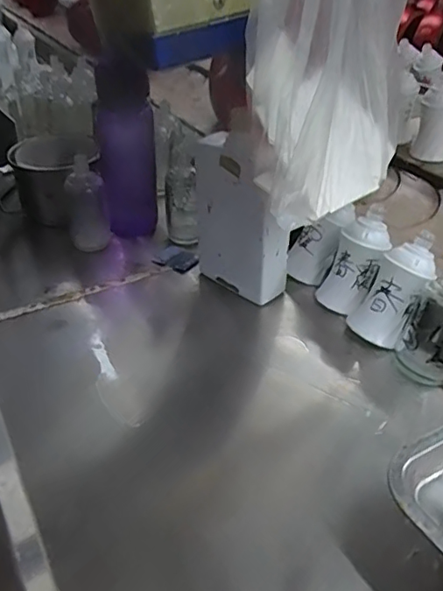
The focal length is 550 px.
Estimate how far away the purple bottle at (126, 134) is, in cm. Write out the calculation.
Endpoints: (119, 54), (130, 238)
Physical size: about 23.5 cm
Size in pixels = sqrt((130 - 119)^2 + (238 - 54)^2) = 184 px
Depth = focal length * physical size / size in pixels = 550 * 23.5 / 184 = 70.2 cm
